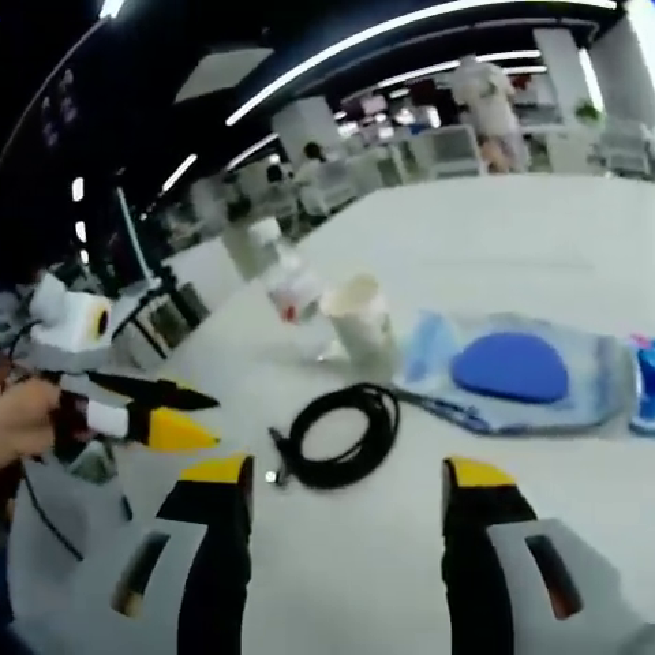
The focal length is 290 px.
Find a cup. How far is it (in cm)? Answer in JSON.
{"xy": [354, 326], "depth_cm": 27.4}
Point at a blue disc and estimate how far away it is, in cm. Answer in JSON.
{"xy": [506, 365], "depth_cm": 22.6}
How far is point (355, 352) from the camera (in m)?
0.30
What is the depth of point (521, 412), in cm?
19.2
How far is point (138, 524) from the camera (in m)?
0.23
